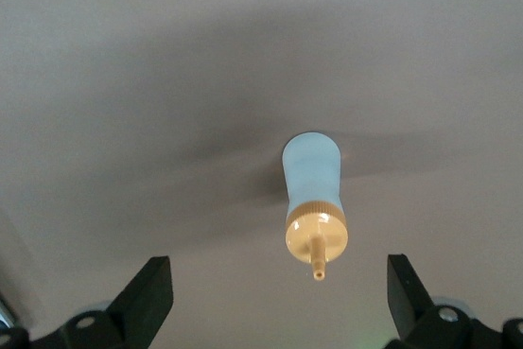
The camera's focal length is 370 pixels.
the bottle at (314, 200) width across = 0.048 m
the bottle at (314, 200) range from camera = 0.315 m
